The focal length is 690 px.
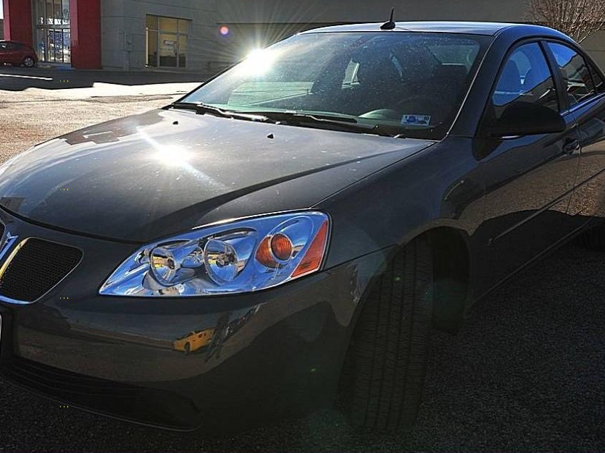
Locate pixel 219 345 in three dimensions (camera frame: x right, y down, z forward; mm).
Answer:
(-235, 336, 1945)

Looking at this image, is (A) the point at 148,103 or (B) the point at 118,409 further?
(A) the point at 148,103

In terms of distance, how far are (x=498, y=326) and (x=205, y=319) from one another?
2044 mm

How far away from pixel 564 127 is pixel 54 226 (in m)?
2.19

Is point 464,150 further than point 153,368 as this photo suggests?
Yes

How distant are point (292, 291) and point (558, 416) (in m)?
1.34

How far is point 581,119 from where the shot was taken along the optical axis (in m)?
3.87

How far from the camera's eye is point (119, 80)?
2690 centimetres

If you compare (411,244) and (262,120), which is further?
(262,120)

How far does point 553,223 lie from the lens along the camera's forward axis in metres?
3.60

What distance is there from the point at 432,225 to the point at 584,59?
8.51 feet

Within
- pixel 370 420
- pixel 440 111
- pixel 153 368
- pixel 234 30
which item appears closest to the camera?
pixel 153 368

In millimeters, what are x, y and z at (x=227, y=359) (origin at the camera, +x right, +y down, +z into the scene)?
(-212, 377, 1956)

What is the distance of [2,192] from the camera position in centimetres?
255

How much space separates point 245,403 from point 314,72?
1955 mm

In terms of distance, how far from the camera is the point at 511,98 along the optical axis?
3.25 metres

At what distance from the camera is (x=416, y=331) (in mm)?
2392

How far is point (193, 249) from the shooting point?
6.71 ft

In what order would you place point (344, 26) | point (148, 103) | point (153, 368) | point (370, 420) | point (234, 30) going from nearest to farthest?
1. point (153, 368)
2. point (370, 420)
3. point (344, 26)
4. point (148, 103)
5. point (234, 30)

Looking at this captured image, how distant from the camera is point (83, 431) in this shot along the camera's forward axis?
2.42 m

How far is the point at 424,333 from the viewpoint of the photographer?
7.95ft

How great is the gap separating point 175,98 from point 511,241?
54.8 feet

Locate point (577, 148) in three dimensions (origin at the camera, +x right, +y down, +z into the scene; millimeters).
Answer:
(1475, -419, 3726)
